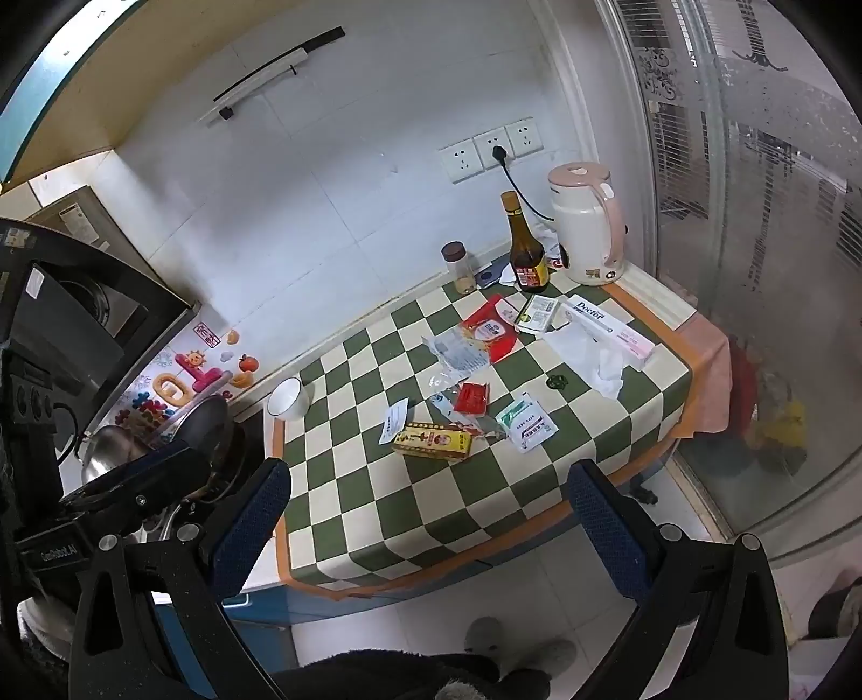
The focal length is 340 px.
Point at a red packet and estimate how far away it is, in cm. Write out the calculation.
Pixel: (472, 399)
Edges: (456, 397), (488, 400)
Size in pixels = sqrt((488 - 456)^2 + (400 - 397)^2) = 32 px
Real size ≈ 6.4 cm
Distance = focal length * real size / size in pixels = 340 * 6.4 / 32 = 68.0 cm
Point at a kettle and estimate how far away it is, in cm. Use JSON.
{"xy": [588, 226], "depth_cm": 56.9}
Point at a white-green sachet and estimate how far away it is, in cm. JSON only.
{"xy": [526, 421], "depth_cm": 55.4}
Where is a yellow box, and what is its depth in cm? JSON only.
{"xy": [433, 442], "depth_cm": 59.7}
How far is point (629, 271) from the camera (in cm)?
65.9
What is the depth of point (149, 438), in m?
0.918
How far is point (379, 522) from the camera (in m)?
0.554
